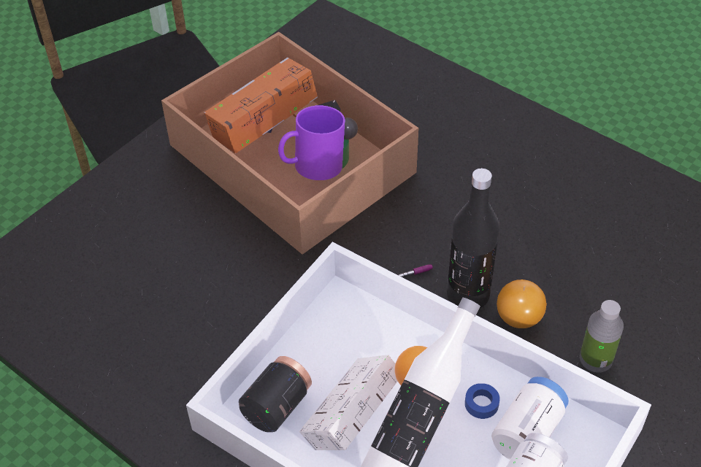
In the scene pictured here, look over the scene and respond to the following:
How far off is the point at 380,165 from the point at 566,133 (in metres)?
0.426

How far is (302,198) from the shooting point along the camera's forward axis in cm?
202.6

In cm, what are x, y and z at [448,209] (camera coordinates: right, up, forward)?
(18.6, 4.5, 200.6)

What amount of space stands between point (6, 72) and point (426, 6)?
1.524m

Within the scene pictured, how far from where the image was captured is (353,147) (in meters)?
2.115

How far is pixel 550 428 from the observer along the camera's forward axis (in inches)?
64.20

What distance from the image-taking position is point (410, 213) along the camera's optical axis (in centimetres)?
200.1

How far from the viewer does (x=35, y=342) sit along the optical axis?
1818 mm

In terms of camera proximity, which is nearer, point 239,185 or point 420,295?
point 420,295

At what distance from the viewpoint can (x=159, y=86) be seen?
116.01 inches

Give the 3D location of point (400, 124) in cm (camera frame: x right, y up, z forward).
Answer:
(9.5, 20.7, 200.7)

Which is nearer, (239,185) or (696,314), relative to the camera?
(696,314)

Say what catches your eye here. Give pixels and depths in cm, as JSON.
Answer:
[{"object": "box", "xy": [261, 104], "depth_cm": 198.9}]

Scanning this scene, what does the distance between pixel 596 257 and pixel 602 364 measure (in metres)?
0.252

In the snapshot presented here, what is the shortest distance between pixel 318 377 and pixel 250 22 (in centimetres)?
235.3

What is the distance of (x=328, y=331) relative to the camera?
1821 millimetres

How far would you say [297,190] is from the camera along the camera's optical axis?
2041 millimetres

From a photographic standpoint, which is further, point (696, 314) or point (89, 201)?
point (89, 201)
